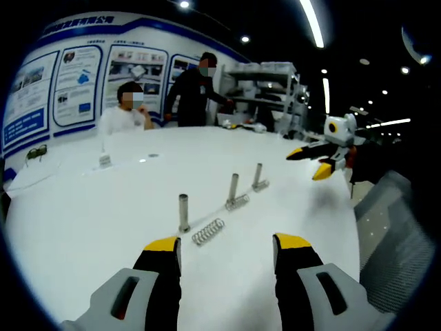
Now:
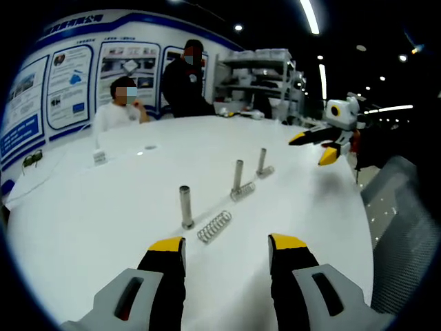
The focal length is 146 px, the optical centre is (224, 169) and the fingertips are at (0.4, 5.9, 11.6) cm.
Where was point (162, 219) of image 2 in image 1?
[161, 223]
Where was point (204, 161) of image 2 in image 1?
[203, 171]
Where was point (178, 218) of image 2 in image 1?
[176, 224]
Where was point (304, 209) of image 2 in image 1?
[299, 221]
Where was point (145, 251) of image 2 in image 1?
[140, 251]
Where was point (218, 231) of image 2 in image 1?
[211, 236]
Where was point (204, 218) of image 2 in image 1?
[200, 223]
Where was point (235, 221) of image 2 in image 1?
[228, 228]
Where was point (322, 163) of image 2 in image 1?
[316, 178]
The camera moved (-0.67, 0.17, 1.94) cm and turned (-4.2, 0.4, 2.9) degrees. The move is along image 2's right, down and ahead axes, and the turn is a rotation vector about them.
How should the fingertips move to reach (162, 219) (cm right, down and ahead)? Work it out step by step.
Match in image 1: (161, 223)
Lens distortion: too large to triangulate
Estimated depth ≈ 17.6 cm
Right of the camera ≈ -8.4 cm
Down from the camera ≈ 6.7 cm
Offset = (right, down, depth) - fingertips = (-8.4, 6.7, 17.6) - (0.4, 5.9, 11.6) = (-8.8, 0.8, 6.0) cm
Is that point where the fingertips would close? no
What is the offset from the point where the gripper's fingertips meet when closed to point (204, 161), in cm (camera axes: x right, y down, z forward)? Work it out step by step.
Match in image 1: (203, 171)
Lens distortion: small
Corrected for the turn = (203, 171) rotated by (4.2, -0.4, -2.9) degrees = (202, 161)
Shift in x = 202 - 204 = -2 px, too small to triangulate
Estimated depth ≈ 35.9 cm
Right of the camera ≈ -5.0 cm
Down from the camera ≈ -2.1 cm
Offset = (right, down, depth) - fingertips = (-5.0, -2.1, 35.9) - (0.4, 5.9, 11.6) = (-5.4, -8.0, 24.3) cm
Is that point where the fingertips would close? no
